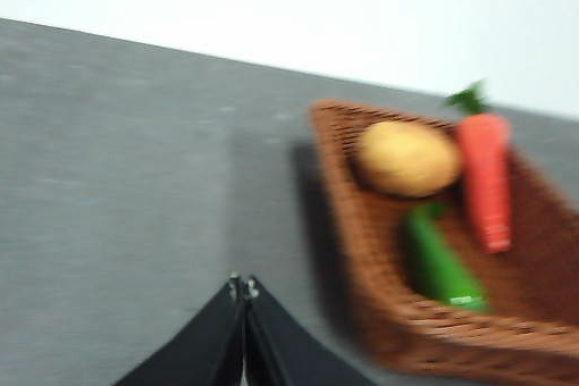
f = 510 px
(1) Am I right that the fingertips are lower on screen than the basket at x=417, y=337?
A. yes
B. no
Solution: B
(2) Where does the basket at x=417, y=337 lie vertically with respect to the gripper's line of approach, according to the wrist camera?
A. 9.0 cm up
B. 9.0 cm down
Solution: B
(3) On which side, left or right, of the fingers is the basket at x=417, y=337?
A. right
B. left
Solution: A
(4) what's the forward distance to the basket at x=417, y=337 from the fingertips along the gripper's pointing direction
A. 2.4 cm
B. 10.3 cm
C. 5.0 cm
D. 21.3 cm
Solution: B
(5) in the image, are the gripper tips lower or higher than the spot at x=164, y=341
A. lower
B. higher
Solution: B
